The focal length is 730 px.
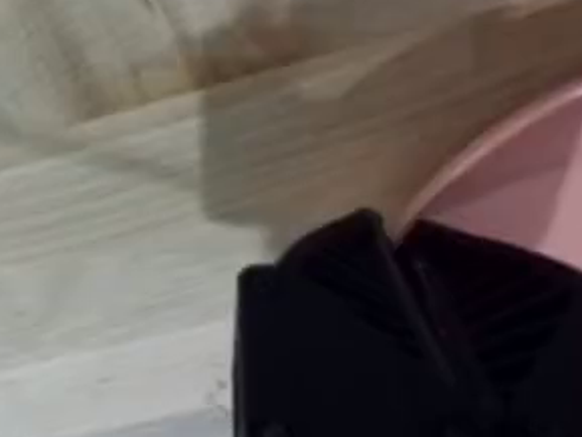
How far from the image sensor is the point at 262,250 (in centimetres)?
24.8

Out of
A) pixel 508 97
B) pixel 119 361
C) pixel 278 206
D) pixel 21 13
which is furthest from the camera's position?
pixel 119 361

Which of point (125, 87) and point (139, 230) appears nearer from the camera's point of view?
point (125, 87)

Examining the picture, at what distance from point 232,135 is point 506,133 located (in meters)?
0.079

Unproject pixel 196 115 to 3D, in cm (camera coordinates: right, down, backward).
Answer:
(-2.9, -3.1, -21.8)

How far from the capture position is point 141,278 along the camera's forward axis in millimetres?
251

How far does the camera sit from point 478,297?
0.168 metres

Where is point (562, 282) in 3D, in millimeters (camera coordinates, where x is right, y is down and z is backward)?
(60, 14, -172)

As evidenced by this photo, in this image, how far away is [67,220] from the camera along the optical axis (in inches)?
9.23

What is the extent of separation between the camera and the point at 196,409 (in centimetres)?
28.9

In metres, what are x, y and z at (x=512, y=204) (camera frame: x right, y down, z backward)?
(0.063, -0.004, -0.217)

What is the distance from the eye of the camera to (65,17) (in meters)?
0.197

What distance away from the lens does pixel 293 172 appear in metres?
0.232

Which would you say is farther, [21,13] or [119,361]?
[119,361]

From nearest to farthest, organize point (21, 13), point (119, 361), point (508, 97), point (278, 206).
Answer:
point (21, 13), point (508, 97), point (278, 206), point (119, 361)

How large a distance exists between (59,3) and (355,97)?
0.293 ft

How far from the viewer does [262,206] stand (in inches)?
9.38

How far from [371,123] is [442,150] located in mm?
23

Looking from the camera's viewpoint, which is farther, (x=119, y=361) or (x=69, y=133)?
(x=119, y=361)

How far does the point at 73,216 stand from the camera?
234mm

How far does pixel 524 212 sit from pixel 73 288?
0.148 meters

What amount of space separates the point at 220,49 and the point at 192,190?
0.048 m

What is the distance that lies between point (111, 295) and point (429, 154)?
118 mm
